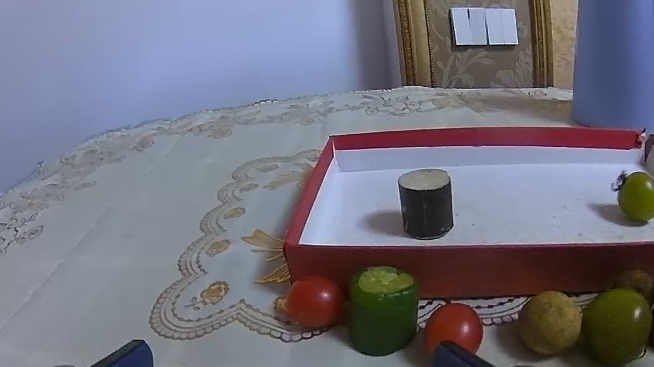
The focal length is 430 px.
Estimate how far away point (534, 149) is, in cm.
32.7
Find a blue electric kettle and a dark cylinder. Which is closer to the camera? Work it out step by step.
Blue electric kettle: at (627, 81), depth ≈ 35.0 cm
Dark cylinder: at (424, 189), depth ≈ 24.5 cm
Depths: 24.5 < 35.0
Answer: dark cylinder
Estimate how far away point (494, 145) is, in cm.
33.7
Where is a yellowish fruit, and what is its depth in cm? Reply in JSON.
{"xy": [551, 318], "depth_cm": 15.5}
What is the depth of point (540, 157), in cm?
32.7
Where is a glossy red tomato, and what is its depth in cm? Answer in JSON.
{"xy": [455, 321], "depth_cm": 16.6}
